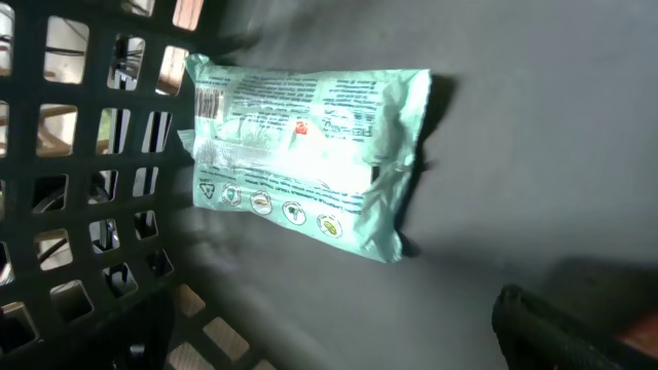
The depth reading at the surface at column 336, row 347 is eighteen centimetres.
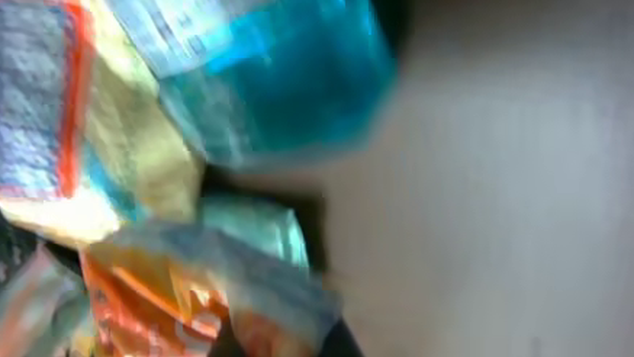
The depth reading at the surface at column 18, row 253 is forty-seven centimetres.
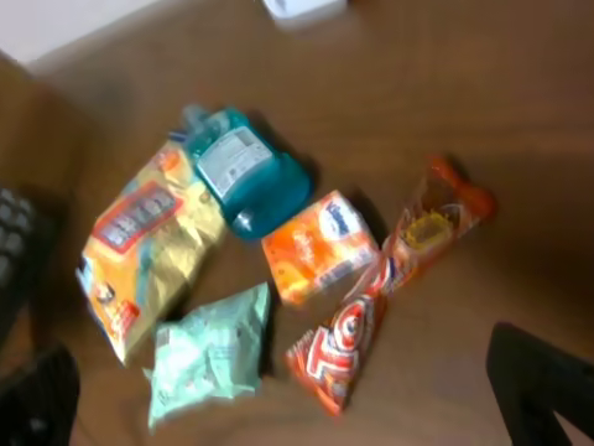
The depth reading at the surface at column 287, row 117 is thirty-eight centimetres.
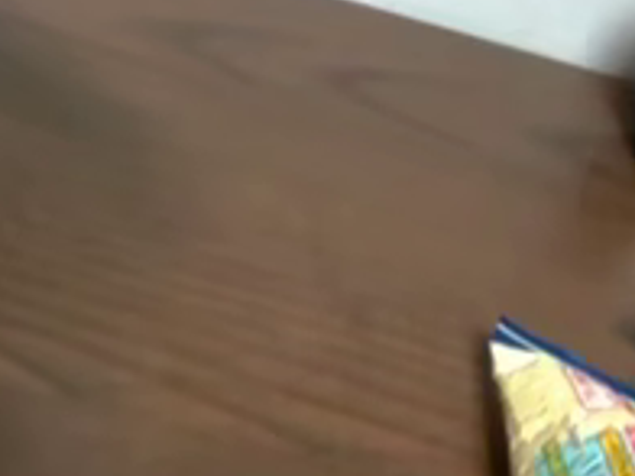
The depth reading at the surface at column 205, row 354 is thirty-four centimetres.
